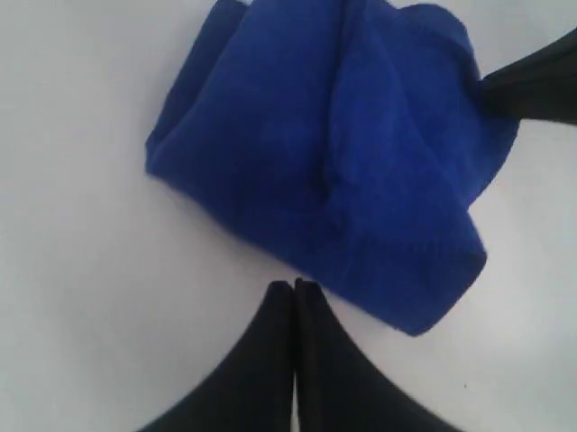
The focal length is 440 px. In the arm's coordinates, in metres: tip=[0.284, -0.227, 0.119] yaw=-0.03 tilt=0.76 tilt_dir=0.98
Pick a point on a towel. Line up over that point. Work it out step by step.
Towel: at (315, 153)
Where the gripper would land: (191, 315)
Gap right in the picture: about 0.058 m
Gap up in the picture: about 0.084 m
Picture right, in the arm's axes = (cos(yaw), sin(yaw)) = (cos(-0.03), sin(-0.03)) = (1.000, -0.030)
Picture up, in the arm's axes = (-sin(yaw), cos(yaw)) = (0.030, 1.000)
Move = gap right * picture right + gap up * picture up = 0.058 * (1.000, -0.030) + 0.084 * (0.030, 1.000) = (0.061, 0.082) m
Target = tip + move = (0.284, -0.227) + (0.061, 0.082) = (0.345, -0.145) m
Distance to move = sqrt(0.061^2 + 0.082^2) = 0.102 m
Lined up before the move (within 0.02 m)? 0.102 >= 0.02, so no
